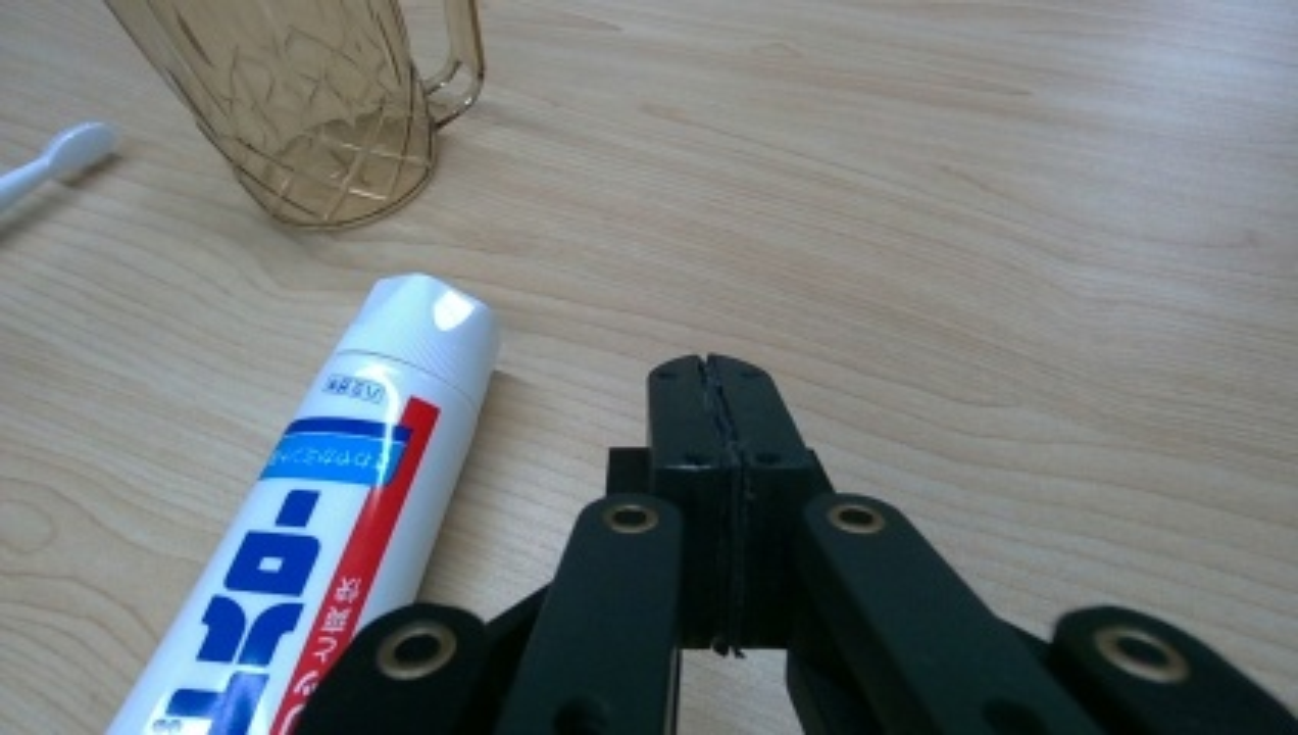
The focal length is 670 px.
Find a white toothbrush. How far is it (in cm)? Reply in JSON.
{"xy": [84, 145], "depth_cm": 26.4}
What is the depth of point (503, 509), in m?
0.17
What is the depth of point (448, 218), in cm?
23.5
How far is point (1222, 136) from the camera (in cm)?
23.9
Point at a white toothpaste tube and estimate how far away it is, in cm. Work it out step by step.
Location: (316, 561)
Edge pixels: (252, 492), (418, 590)
Apparent size = sqrt((418 - 252)^2 + (590 - 492)^2) = 193 px
Physical size: about 4.1 cm
Depth = focal length * physical size / apparent size = 670 * 4.1 / 193 = 14.2 cm
